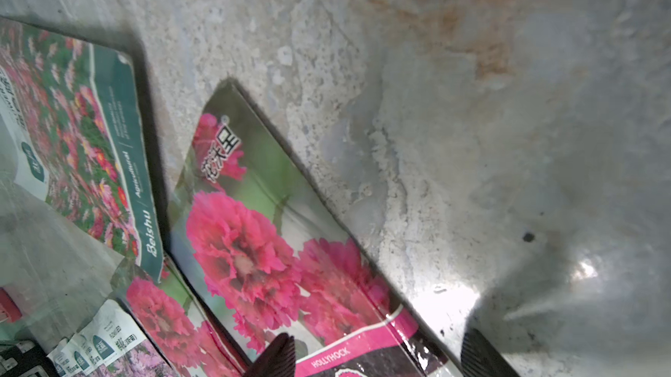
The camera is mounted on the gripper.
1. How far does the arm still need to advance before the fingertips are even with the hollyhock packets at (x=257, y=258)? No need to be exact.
Approximately 3 cm.
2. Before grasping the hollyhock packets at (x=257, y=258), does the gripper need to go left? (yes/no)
Yes
